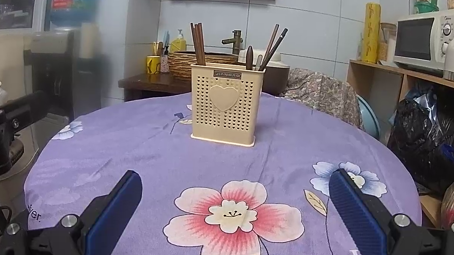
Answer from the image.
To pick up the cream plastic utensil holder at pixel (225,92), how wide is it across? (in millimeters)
130 millimetres
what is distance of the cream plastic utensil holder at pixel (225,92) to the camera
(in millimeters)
443 millimetres
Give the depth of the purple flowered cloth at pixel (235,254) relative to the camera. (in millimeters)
204 millimetres
